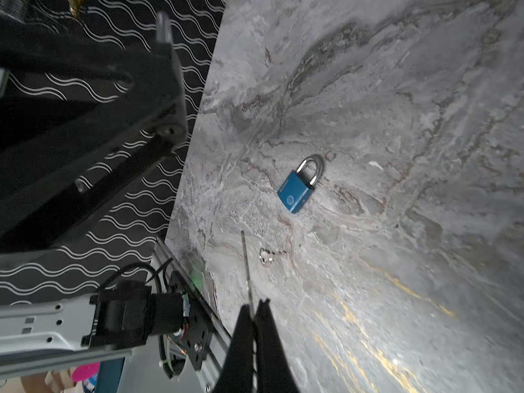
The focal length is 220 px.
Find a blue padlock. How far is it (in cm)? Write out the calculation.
Location: (295, 190)
Edge pixels: (284, 205), (320, 155)
Span in pixels = sqrt((320 - 284)^2 + (205 - 155)^2) = 62 px
Real span: about 6.6 cm
Depth = focal length * real span / span in pixels = 220 * 6.6 / 62 = 23.4 cm
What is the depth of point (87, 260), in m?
0.566
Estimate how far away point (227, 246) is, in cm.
36.0
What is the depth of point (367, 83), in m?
0.222
